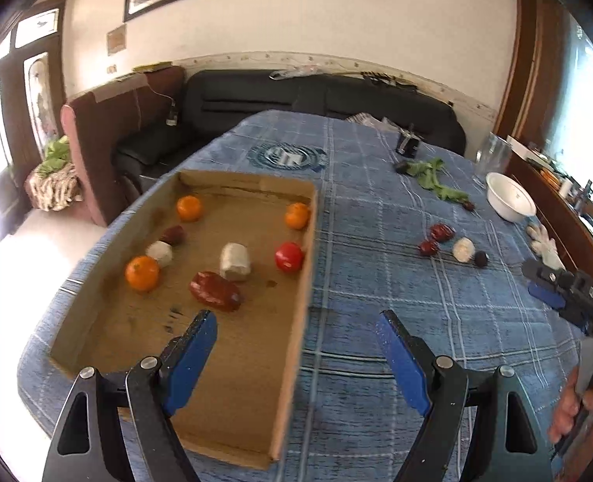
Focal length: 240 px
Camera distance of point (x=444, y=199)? The depth is 391 mm.
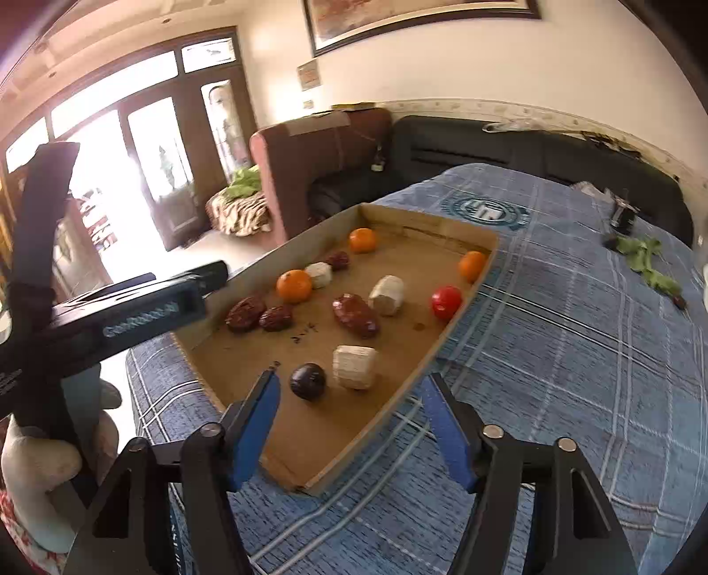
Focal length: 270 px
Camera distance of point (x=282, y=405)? The depth is 187 mm.
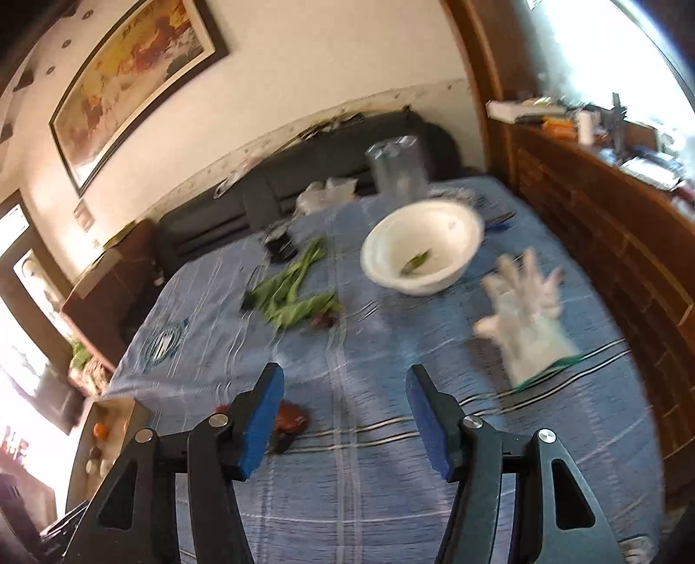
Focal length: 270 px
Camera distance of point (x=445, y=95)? The depth is 1007 mm.
